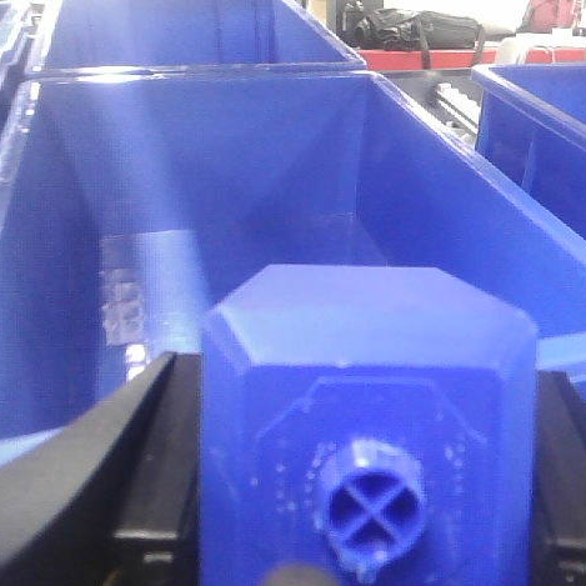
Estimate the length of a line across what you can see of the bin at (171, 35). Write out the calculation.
Physical size ~ 34.2 cm
Edges: (36, 39), (328, 31)
Size in the image = sqrt((328 - 36)**2 + (39 - 31)**2) = 292 px
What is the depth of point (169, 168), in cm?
64.8
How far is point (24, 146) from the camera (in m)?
0.461
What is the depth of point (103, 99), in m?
0.595
